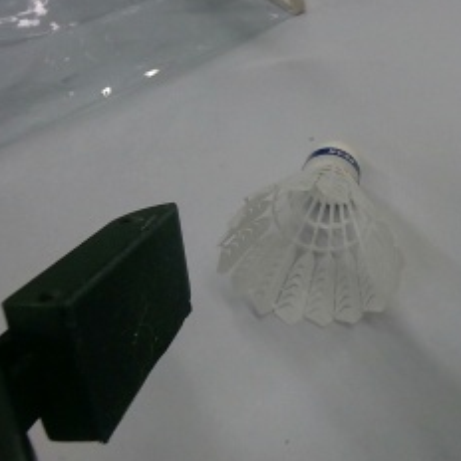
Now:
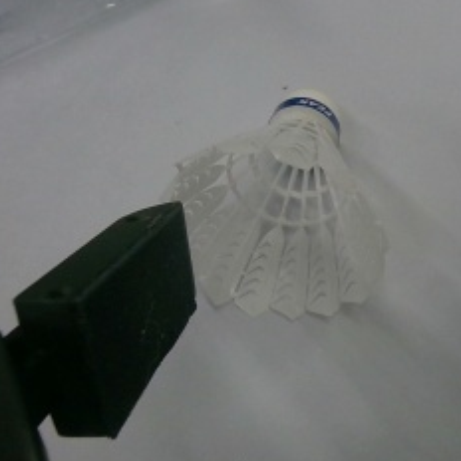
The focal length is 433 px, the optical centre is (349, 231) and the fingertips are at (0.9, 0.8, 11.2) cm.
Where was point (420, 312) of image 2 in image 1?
[430, 321]
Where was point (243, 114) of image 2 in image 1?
[277, 160]
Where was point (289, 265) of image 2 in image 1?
[319, 282]
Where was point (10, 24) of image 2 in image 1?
[79, 83]
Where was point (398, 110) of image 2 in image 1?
[409, 159]
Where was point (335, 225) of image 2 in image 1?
[357, 250]
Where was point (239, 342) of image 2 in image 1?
[279, 345]
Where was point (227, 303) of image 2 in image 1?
[269, 313]
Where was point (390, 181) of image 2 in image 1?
[403, 216]
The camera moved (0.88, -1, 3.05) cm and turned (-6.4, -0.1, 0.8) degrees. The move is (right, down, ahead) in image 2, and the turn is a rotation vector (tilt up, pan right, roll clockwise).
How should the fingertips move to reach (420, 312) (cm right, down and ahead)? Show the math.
Match in image 1: (430, 321)
Lens distortion: small
Without the rotation = (430, 321) rotated by (6.4, 0.1, -0.8) degrees = (430, 270)
Shift in y = 270 - 312 = -42 px
Pixels from centre = 270 - 231 = 39 px
Depth = (focal length × move down - pixels from centre × move ahead) / shift = (433 × (-1) - 39 × 3.05) / (-42) = (-433 - 118.95) / (-42) = -551.95 / (-42) = 13.1 cm
Right of the camera = (x - centre x) × depth / focal length = (420 - 349) × 13.1 / 433 = 2.1 cm
Down from the camera = (y - centre y) × depth / focal length = (312 - 231) × 13.1 / 433 = 2.5 cm
Offset = (right, down, depth) - fingertips = (2.1, 2.5, 13.1) - (0.9, 0.8, 11.2) = (1.2, 1.7, 1.9) cm
Would the fingertips close on that exact spot? no
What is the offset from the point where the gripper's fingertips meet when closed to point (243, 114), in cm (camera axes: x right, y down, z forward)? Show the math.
Match in image 1: (277, 160)
Lens distortion: small
Without the rotation = (277, 160) rotated by (6.4, 0.1, -0.8) degrees = (275, 110)
Shift in x = 275 - 243 = 32 px
Pixels from centre = 275 - 349 = -74 px
Depth = (focal length × move right - pixels from centre × move ahead) / shift = (433 × 0.88 - (-74) × 3.05) / 32 = (381.04 - (-225.7)) / 32 = 606.74 / 32 = 19.0 cm
Right of the camera = (x - centre x) × depth / focal length = (243 - 349) × 19.0 / 433 = -4.7 cm
Down from the camera = (y - centre y) × depth / focal length = (114 - 231) × 19.0 / 433 = -5.1 cm
Offset = (right, down, depth) - fingertips = (-4.7, -5.1, 19.0) - (0.9, 0.8, 11.2) = (-5.6, -5.9, 7.8) cm
Would the fingertips close on that exact spot? no
